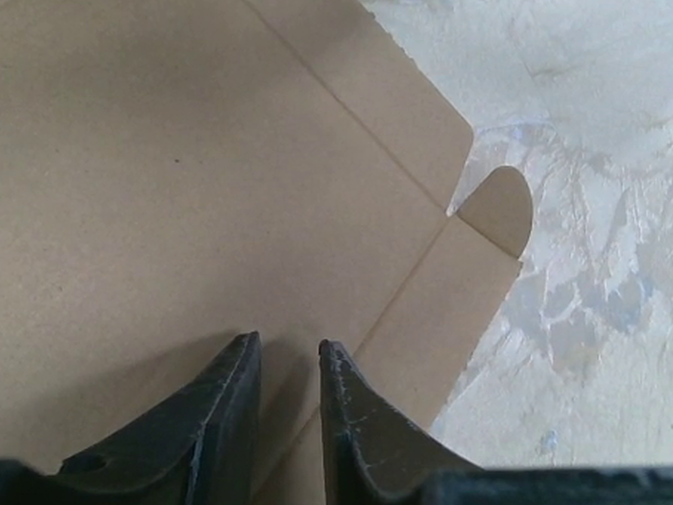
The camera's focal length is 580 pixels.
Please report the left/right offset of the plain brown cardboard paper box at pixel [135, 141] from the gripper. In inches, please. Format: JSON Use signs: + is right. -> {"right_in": -1.6}
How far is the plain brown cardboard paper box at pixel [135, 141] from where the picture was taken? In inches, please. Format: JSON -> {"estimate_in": 6.1}
